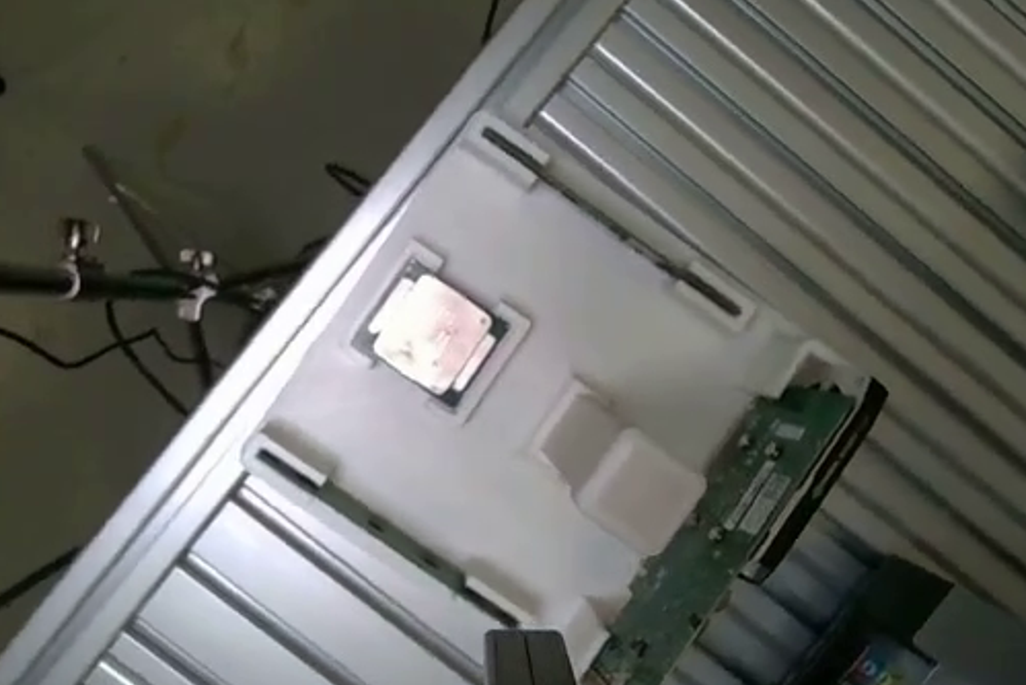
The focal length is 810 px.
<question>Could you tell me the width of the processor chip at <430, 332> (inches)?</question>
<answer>2.0 in</answer>
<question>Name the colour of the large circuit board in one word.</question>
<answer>Green</answer>
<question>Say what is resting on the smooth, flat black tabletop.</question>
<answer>The tabletop isn't smooth and black; it is silver and ridged, with a pale holder of computer parts on it.</answer>
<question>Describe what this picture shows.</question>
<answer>A pale holder with computer parts slotted into it, including a shiny square chip and a circuit board, rests on a slatted surface.</answer>
